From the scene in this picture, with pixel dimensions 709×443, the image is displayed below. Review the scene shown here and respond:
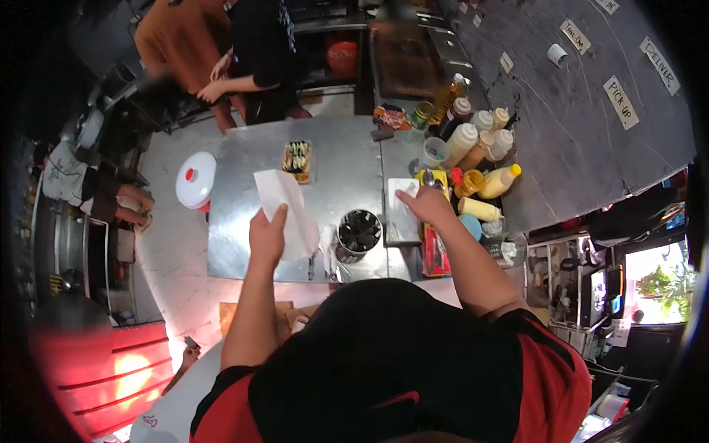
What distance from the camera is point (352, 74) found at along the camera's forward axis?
1.309 metres

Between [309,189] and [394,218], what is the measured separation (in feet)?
1.064

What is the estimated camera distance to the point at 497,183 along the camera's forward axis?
0.662 meters

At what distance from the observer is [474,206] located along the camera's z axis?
73.4 cm

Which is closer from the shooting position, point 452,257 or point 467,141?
point 452,257

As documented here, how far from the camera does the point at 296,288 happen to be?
135.9 cm

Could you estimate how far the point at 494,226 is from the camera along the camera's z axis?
30.41 inches

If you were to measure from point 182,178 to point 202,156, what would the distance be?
125mm

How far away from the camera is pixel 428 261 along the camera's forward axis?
672 mm

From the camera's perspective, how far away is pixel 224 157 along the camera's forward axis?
0.730m

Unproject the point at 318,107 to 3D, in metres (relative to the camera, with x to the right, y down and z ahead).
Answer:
(-0.366, -0.900, 1.490)

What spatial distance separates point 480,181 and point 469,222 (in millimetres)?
152

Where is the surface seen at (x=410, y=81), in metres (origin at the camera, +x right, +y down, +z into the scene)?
(0.181, -0.622, 0.799)

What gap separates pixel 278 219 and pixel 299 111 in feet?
2.956

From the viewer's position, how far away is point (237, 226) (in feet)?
2.357

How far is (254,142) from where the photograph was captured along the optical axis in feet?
2.427

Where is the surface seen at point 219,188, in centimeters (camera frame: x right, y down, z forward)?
(-56.8, -15.4, 72.8)

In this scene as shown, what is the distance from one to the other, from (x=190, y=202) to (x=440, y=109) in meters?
1.066

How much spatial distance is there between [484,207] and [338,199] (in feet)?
1.706

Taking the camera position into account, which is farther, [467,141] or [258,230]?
[467,141]
